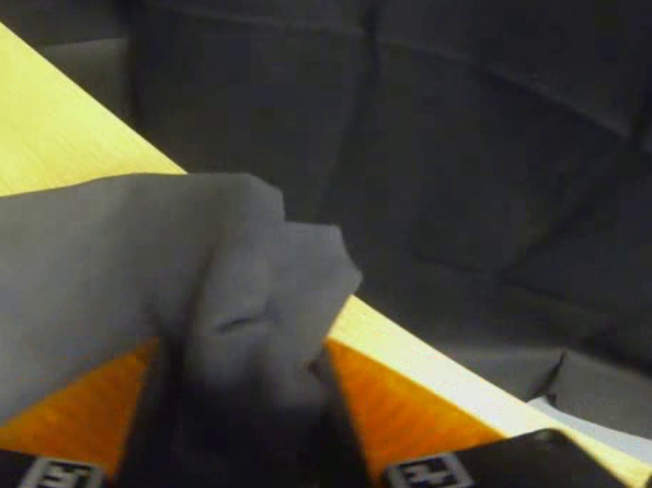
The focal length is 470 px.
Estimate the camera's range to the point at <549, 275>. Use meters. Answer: 0.598 meters.
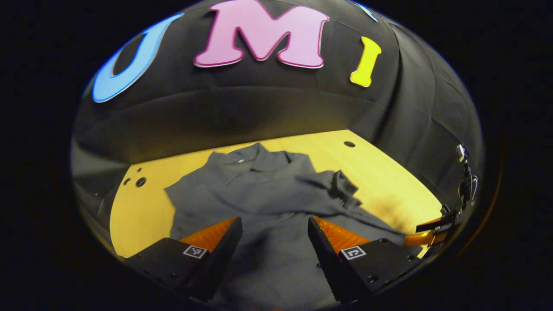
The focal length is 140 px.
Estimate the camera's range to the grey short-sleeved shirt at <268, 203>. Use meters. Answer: 0.293 meters.
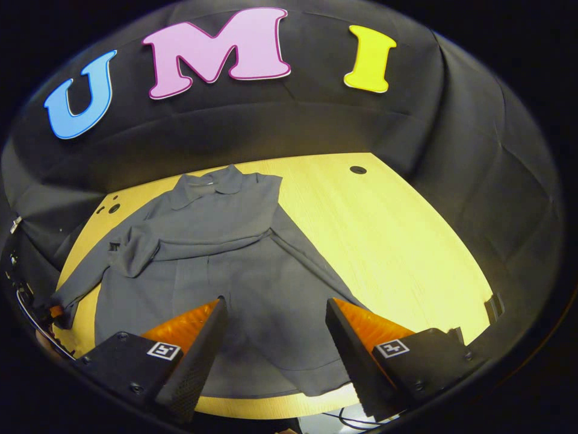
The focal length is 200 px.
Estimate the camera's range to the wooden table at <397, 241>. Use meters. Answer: 0.353 meters.
